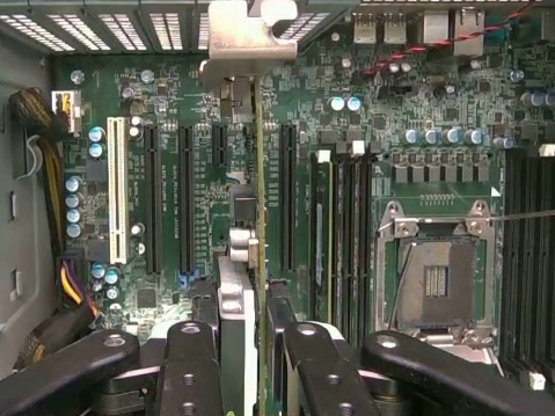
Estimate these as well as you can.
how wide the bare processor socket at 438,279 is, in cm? 4.5 centimetres
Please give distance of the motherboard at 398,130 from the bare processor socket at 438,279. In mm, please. 98 millimetres
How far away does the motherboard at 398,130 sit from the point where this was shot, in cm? 28.1 centimetres
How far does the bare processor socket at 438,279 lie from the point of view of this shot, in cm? 28.5 centimetres
